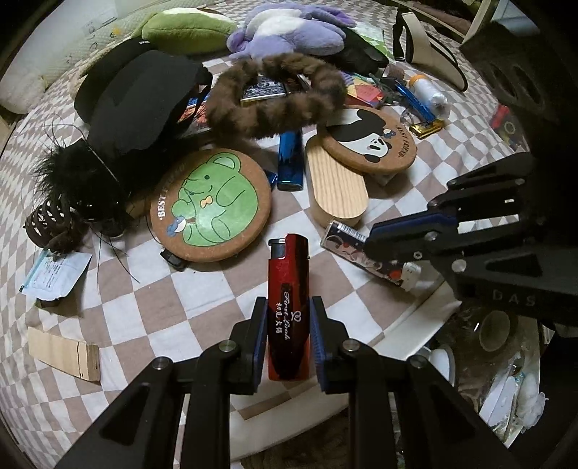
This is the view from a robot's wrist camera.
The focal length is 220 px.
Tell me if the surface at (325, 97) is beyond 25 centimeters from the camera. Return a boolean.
False
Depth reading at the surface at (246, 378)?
~6.6 centimeters.
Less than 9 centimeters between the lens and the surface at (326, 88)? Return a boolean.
False
